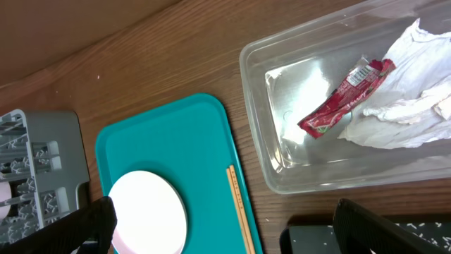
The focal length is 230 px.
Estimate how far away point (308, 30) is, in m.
0.26
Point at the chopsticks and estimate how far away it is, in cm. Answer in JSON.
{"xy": [238, 204], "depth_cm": 38.1}
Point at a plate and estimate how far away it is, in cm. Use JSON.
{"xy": [147, 211], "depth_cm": 44.9}
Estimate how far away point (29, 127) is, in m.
0.43
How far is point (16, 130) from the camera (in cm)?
50.2
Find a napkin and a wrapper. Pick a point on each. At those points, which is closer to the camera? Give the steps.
Napkin: pixel (408, 106), depth ≈ 28.0 cm
Wrapper: pixel (341, 99), depth ≈ 31.4 cm
Compare the depths: 28.0 < 31.4
Closer to the camera: napkin
